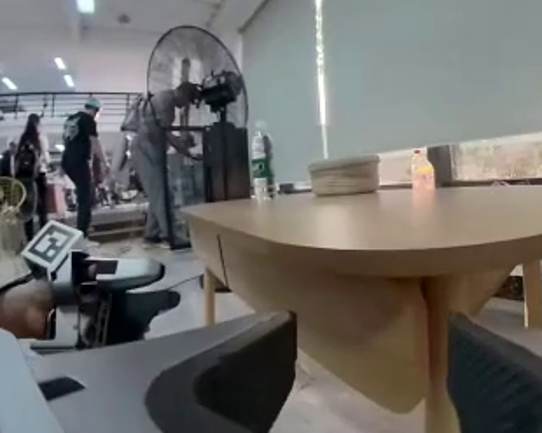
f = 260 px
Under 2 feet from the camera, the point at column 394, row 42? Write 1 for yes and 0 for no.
0

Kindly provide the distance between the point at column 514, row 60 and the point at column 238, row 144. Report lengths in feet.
8.3 feet

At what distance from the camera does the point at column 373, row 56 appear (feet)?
4.6 feet

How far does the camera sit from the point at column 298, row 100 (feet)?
7.4 feet

